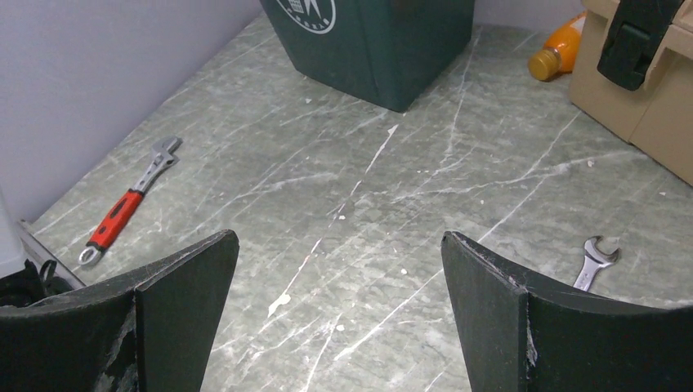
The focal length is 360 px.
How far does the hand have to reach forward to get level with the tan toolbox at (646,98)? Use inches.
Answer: 9.3
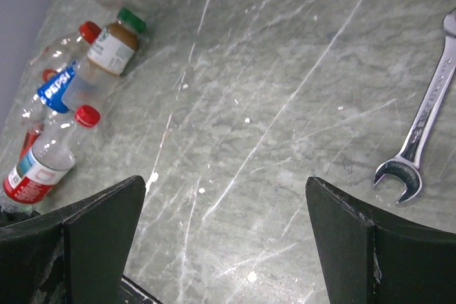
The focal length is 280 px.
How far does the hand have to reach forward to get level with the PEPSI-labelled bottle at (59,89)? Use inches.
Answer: 11.0
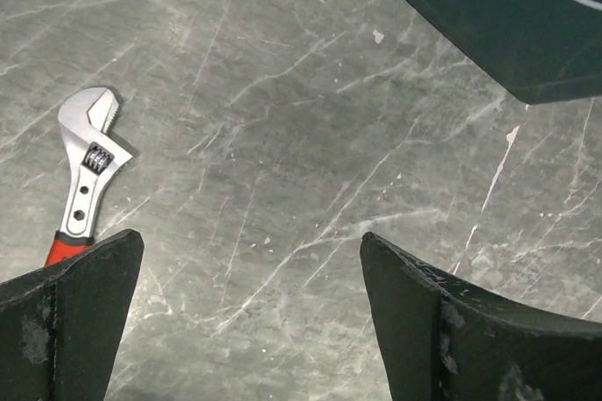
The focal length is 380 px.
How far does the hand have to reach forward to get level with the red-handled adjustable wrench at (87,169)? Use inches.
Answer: 4.9
